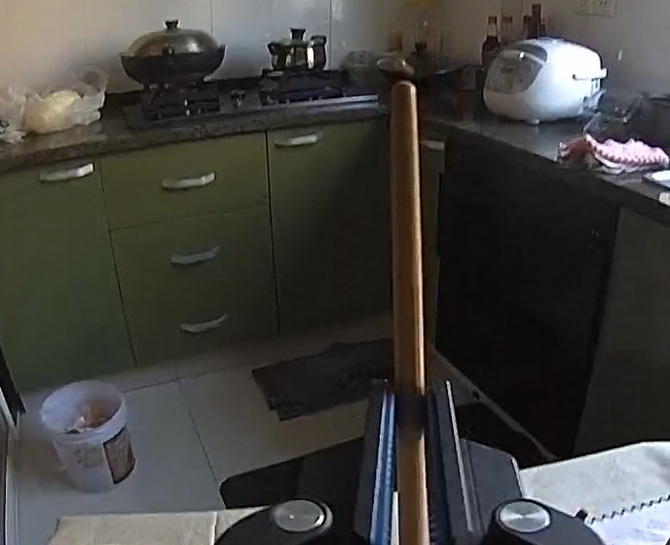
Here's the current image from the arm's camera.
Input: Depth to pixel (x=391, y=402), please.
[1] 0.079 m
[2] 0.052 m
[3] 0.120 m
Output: 3
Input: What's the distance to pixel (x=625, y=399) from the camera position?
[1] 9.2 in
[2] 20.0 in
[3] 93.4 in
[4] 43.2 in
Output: 4
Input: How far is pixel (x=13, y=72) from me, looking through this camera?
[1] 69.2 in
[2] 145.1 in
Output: 1
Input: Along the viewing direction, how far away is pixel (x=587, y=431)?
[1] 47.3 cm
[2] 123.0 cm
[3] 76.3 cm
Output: 2
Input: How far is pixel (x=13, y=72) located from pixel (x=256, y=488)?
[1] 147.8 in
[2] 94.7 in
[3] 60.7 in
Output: 3
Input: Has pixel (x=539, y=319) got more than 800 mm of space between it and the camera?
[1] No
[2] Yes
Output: 2
